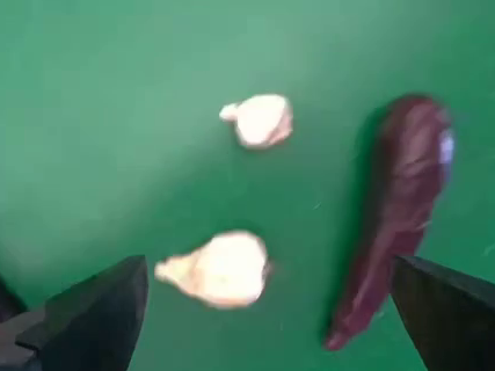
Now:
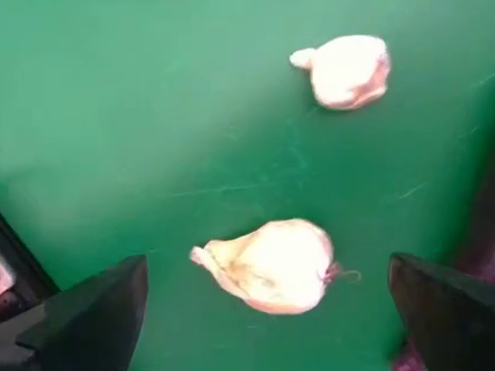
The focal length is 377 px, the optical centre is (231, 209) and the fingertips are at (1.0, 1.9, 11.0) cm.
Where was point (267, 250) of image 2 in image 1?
[217, 256]
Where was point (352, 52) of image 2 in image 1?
[264, 106]
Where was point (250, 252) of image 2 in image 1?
[204, 260]
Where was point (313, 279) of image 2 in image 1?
[255, 272]
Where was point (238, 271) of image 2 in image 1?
[196, 276]
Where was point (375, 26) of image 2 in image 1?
[278, 87]
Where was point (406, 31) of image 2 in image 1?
[300, 91]
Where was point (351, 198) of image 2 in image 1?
[276, 211]
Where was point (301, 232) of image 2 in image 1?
[242, 239]
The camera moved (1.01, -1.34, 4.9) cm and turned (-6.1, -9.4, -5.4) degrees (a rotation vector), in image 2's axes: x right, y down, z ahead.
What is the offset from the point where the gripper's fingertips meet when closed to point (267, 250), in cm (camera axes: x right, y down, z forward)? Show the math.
In image 1: (217, 256)
Lens distortion: small
Without the rotation = (217, 256) rotated by (6.1, 9.4, 5.4) degrees = (276, 217)
Shift in y = 217 - 250 = -33 px
Pixels from centre = 217 - 209 = 8 px
Depth = (focal length · move down - pixels from centre · move ahead) / shift = (377 · (-1.34) - 8 · 4.9) / (-33) = (-505.18 - 39.2) / (-33) = -544.38 / (-33) = 16.5 cm
Right of the camera = (x - centre x) · depth / focal length = (267 - 231) · 16.5 / 377 = 1.6 cm
Down from the camera = (y - centre y) · depth / focal length = (250 - 209) · 16.5 / 377 = 1.8 cm
From the fingertips = (right, down, depth) - fingertips = (1.6, 1.8, 16.5) - (1.0, 1.9, 11.0) = (0.6, -0.1, 5.5) cm
Would the fingertips close on that exact spot? no
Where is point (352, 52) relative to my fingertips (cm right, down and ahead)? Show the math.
In image 1: (264, 106)
Lens distortion: small, but the parallax is too slight for a reliable depth
Depth ≈ 14.3 cm
Right of the camera = (x - centre x) · depth / focal length = (352 - 231) · 14.3 / 377 = 4.6 cm
Down from the camera = (y - centre y) · depth / focal length = (52 - 209) · 14.3 / 377 = -6.0 cm
From the fingertips = (right, down, depth) - fingertips = (4.6, -6.0, 14.3) - (1.0, 1.9, 11.0) = (3.6, -7.9, 3.3) cm
Would the fingertips close on that exact spot? no
